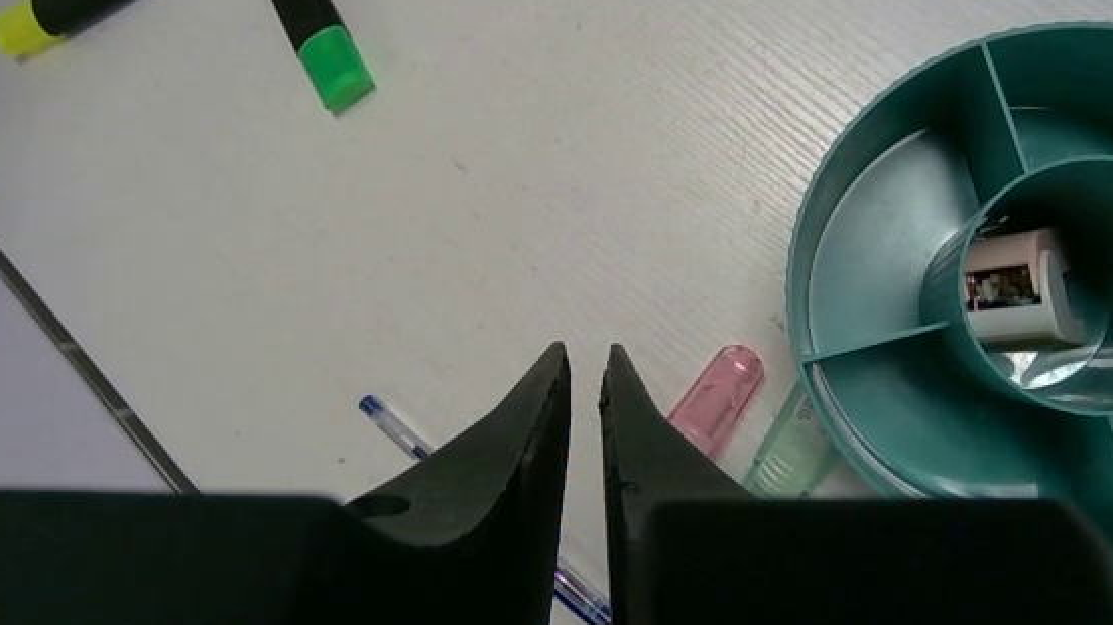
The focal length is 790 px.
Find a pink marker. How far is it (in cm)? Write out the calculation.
Position in the image: (706, 416)
Endpoints: (698, 379), (743, 413)
Span in pixels = sqrt((743 - 698)**2 + (413 - 379)**2) = 56 px
Physical span ~ 2.2 cm
Distance from the camera = focal length * physical span / span in pixels = 790 * 2.2 / 56 = 31.0 cm
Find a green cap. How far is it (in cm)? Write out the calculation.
Position in the image: (329, 57)
Endpoints: (318, 35), (354, 103)
Span in pixels = sqrt((354 - 318)**2 + (103 - 35)**2) = 77 px
Physical span ~ 3.6 cm
Distance from the camera = focal length * physical span / span in pixels = 790 * 3.6 / 77 = 36.9 cm
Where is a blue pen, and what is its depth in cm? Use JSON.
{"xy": [575, 591], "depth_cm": 33.0}
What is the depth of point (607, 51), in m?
0.35
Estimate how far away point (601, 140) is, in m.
0.35
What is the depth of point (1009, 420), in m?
0.27
